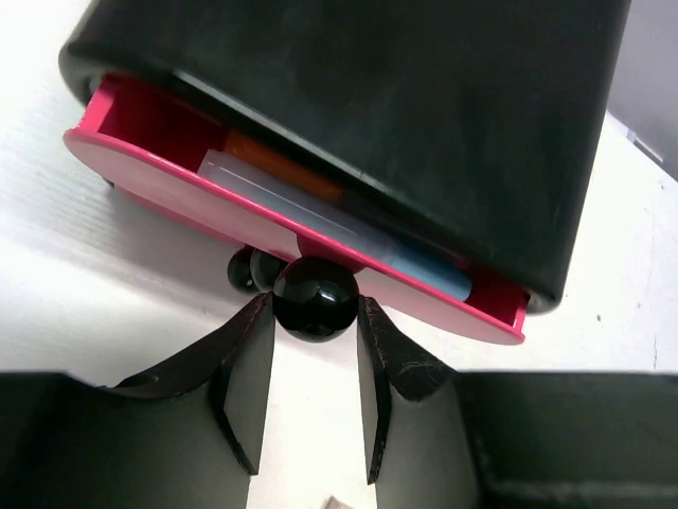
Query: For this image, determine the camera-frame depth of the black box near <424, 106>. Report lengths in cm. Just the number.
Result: 13.4
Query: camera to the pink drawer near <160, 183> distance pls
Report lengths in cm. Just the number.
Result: 13.3
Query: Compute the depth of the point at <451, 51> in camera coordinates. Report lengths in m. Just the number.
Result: 0.141
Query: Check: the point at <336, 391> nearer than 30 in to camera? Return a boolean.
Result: True
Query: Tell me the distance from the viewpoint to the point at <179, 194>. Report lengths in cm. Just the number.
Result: 13.7
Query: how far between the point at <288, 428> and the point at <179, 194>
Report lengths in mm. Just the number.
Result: 214
